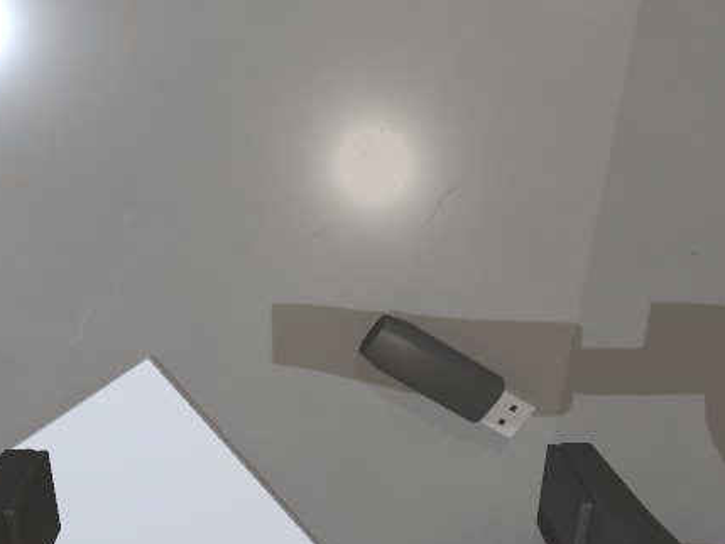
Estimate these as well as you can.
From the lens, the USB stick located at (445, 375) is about 195 mm away.
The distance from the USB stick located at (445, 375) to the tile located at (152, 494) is 97 mm.
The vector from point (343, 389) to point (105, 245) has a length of 79 mm.
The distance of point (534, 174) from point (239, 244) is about 79 mm.
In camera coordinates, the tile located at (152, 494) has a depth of 211 mm.
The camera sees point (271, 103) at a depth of 173 mm.
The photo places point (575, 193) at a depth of 187 mm.
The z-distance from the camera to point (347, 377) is 203 mm.
